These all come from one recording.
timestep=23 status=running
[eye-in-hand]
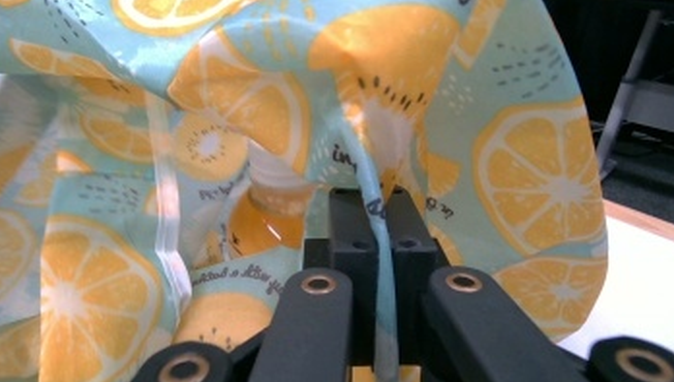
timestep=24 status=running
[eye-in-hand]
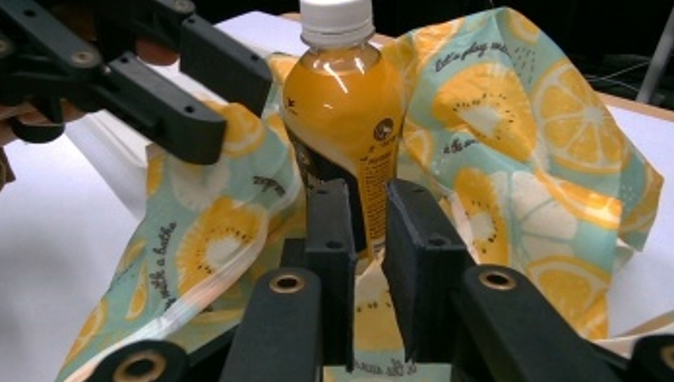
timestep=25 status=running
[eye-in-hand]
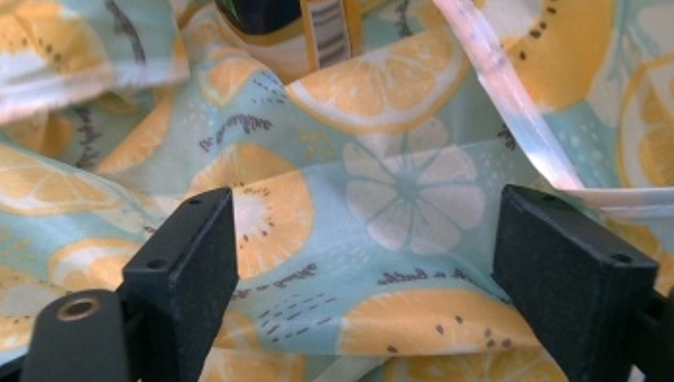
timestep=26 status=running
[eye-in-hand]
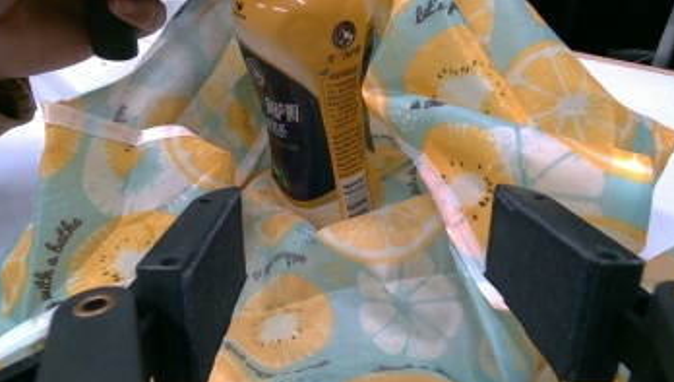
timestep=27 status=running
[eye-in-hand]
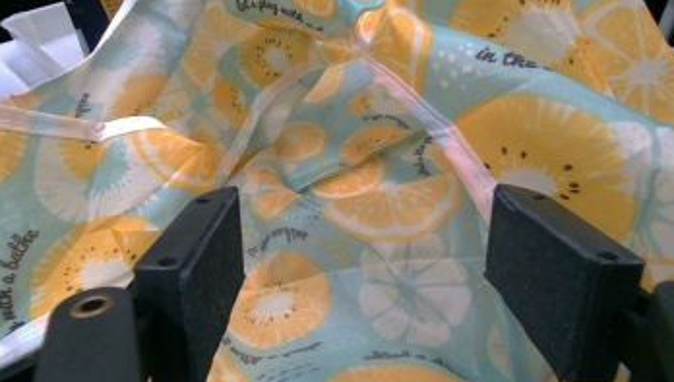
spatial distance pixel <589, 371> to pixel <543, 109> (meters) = 0.056
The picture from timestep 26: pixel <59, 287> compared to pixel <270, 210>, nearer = pixel <59, 287>
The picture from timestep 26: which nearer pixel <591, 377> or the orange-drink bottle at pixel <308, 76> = pixel <591, 377>
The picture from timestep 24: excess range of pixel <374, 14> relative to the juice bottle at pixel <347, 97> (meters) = 1.407
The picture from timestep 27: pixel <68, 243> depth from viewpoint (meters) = 0.148
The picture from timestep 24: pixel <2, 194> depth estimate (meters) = 0.377
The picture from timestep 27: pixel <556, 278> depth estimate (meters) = 0.074
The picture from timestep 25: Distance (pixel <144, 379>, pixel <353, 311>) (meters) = 0.053
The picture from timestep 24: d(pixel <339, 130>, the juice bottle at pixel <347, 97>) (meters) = 0.014
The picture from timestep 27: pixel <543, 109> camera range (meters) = 0.098
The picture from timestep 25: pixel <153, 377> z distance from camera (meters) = 0.066
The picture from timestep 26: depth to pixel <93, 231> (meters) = 0.160
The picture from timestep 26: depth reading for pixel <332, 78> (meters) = 0.170
